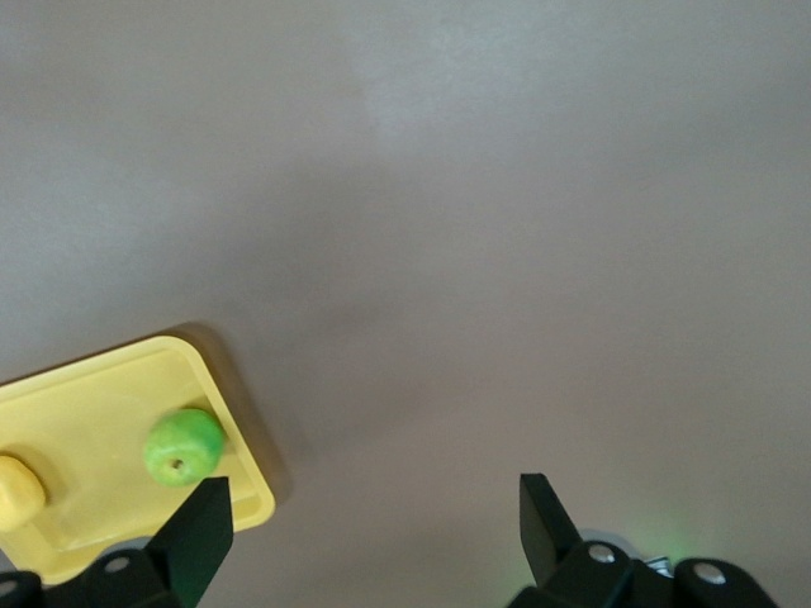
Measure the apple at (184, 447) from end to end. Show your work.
Real size ~ 8.3 cm
Opposite edges: (184, 408), (184, 485)
Apparent size = 485 - 408 = 77 px
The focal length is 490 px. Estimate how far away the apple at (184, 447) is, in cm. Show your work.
Distance = focal length * real size / apparent size = 490 * 8.3 / 77 = 52.8 cm
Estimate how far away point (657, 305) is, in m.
0.555
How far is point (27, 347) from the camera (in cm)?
53.9
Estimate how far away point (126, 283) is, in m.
0.519
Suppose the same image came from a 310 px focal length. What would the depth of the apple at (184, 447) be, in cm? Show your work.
Distance = focal length * real size / apparent size = 310 * 8.3 / 77 = 33.4 cm
